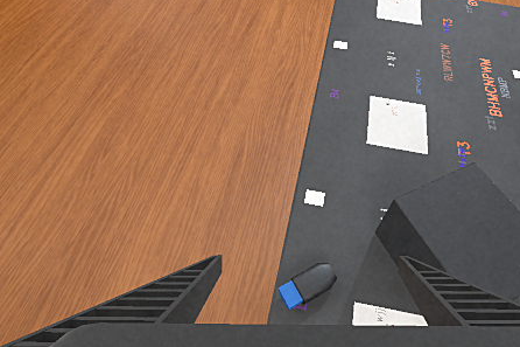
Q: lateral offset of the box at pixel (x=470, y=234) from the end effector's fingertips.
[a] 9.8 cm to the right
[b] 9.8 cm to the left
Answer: a
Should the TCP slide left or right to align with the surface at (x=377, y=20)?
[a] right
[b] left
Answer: a
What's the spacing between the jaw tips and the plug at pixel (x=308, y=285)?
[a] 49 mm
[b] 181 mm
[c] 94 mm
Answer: c
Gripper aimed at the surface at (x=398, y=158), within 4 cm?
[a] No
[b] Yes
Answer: a
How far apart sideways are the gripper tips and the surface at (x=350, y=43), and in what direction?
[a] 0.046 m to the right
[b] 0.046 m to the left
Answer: a
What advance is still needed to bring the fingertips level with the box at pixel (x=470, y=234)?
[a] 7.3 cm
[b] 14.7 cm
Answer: a
